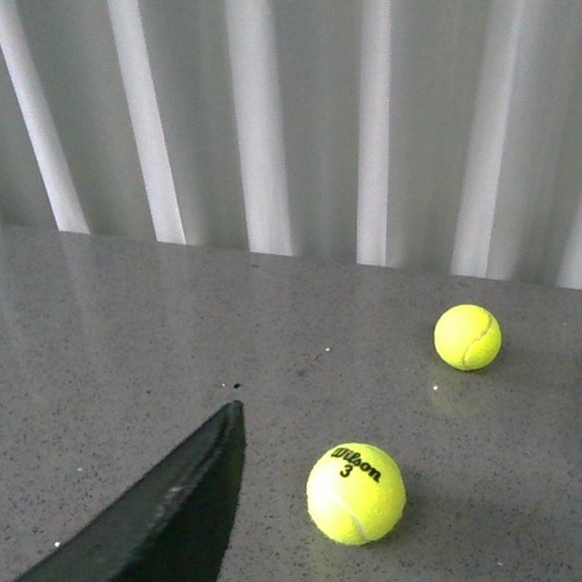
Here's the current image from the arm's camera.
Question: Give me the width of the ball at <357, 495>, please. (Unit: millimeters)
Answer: 66 mm

